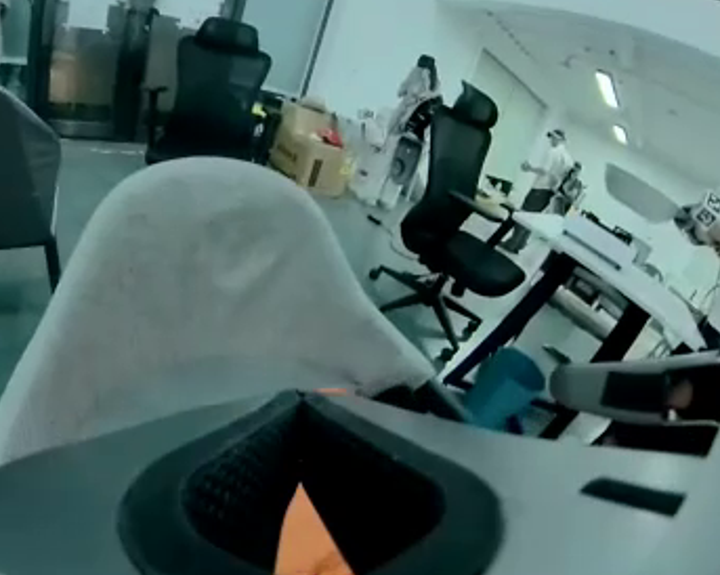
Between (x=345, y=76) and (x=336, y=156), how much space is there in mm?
978

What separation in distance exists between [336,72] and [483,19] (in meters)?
2.489

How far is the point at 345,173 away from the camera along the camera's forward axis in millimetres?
2729

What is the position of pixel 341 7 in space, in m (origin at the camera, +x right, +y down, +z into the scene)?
(-0.062, -2.671, 2.366)

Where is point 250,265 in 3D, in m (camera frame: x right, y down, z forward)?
(-0.133, -0.025, 0.372)

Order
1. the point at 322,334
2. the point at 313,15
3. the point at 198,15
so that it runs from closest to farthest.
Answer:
1. the point at 322,334
2. the point at 198,15
3. the point at 313,15

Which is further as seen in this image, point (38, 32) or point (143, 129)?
point (143, 129)

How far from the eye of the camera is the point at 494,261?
150.7 centimetres

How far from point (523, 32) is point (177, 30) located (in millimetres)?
4328

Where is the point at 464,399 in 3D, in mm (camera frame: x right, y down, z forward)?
(430, 458, 1297)

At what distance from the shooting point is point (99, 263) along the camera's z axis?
234 millimetres

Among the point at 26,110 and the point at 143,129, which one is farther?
the point at 143,129

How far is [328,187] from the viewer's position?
2735 millimetres

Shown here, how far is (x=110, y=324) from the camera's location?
263mm

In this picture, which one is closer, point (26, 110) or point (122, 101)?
point (26, 110)

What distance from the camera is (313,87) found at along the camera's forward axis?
2851 mm

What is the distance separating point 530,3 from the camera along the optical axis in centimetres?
222.5

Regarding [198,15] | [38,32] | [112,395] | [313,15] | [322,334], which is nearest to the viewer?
[112,395]

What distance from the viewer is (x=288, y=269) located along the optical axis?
39.5cm

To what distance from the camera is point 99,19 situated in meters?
1.388

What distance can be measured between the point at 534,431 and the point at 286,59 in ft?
11.508

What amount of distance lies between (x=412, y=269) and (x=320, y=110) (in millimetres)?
1715

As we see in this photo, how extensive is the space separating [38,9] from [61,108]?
0.840 m
